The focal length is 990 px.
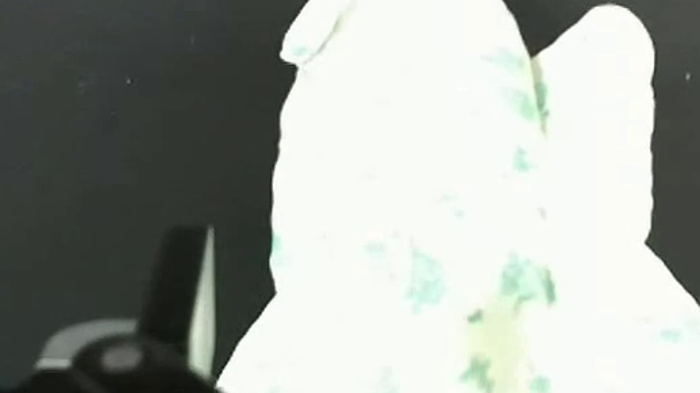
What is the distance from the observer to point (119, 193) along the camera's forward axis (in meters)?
0.38

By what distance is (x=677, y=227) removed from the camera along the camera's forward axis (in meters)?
0.37

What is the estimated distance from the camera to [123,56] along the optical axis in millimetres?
355

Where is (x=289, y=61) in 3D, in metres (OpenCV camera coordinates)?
(-0.022, -0.048, 0.349)

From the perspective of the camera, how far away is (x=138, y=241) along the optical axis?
1.283 feet

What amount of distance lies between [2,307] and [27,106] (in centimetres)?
9.5

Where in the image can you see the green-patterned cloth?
[429, 177]

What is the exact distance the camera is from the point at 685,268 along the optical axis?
38.0 cm

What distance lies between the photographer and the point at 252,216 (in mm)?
381

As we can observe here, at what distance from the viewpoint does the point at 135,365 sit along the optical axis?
0.372 feet

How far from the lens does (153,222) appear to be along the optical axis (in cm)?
38.7

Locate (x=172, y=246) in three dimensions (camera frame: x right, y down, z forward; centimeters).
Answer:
(-2.6, 0.7, 14.4)
